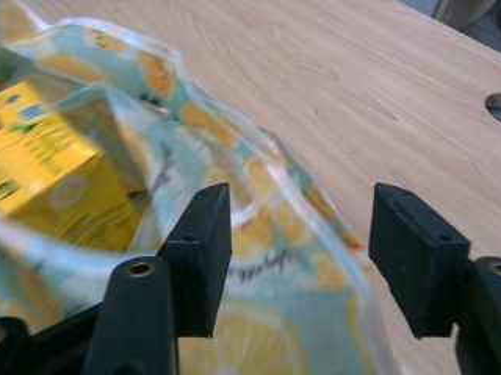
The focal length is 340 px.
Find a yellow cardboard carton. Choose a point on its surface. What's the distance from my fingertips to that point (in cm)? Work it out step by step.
Where the fingertips would meet: pixel (300, 207), depth ~ 11.2 cm
Yellow cardboard carton: pixel (43, 175), depth ~ 12.6 cm
Ahead = object depth - fingertip depth = 12.6 - 11.2 = 1.4 cm
Right of the fingertips ~ -9.5 cm
Down from the fingertips ~ -1.1 cm
Total distance = sqrt(ahead**2 + right**2 + down**2) = sqrt(1.4**2 + (-9.5)**2 + (-1.1)**2) = 9.7 cm
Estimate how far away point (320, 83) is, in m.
0.335
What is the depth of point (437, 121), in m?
0.312
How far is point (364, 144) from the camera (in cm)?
28.9
